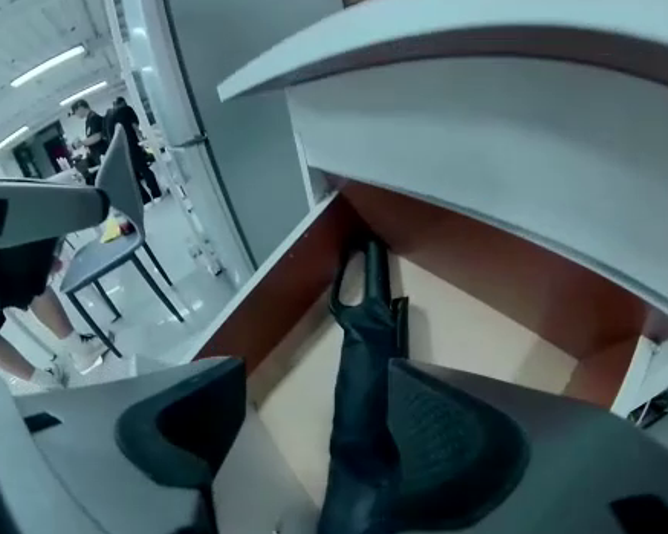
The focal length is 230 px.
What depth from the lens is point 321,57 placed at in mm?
73

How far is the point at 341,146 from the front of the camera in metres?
0.167

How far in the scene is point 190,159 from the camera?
1.382 ft

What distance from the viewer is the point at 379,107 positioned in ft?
0.397

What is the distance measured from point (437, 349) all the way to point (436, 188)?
166mm

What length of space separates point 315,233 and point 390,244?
0.317 ft

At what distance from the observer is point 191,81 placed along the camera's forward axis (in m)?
0.335

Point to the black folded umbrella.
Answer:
(359, 423)

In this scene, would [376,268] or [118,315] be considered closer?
[376,268]

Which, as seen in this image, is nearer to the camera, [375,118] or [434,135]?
[434,135]

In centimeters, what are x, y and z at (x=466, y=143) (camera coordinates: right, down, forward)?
(6.8, -6.1, 9.9)

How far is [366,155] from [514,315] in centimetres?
19.6

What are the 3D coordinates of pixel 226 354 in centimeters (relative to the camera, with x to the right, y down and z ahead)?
(-12.7, 10.8, 25.5)

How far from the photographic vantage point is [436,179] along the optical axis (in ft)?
0.414

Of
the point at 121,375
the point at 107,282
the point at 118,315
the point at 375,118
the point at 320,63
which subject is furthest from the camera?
the point at 107,282

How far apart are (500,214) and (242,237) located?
60.4cm

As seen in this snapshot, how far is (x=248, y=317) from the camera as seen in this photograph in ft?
0.814

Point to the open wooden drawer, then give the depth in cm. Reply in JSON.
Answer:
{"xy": [275, 302], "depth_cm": 26.5}

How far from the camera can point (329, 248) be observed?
27.4 centimetres
